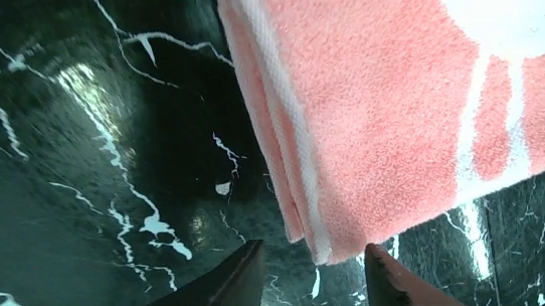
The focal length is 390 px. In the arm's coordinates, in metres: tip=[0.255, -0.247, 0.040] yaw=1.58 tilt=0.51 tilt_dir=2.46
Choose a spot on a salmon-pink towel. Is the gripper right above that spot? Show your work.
Salmon-pink towel: at (412, 86)
Going straight down, the gripper lands at: (313, 252)
Error right in the image: about 0.039 m
Error up in the image: about 0.059 m
Image right, in the arm's axes = (cos(yaw), sin(yaw)) = (cos(1.58), sin(1.58)) = (-0.009, 1.000)
Image up, in the arm's axes = (-sin(yaw), cos(yaw)) = (-1.000, -0.009)
Move = error right * image right + error up * image up = 0.039 * (-0.009, 1.000) + 0.059 * (-1.000, -0.009) = (-0.059, 0.038) m
Target = tip + move = (0.255, -0.247) + (-0.059, 0.038) = (0.196, -0.209) m
Distance to move = sqrt((-0.059)^2 + 0.038^2) = 0.070 m
Lined up (within 0.02 m)? 0.070 >= 0.02, so no
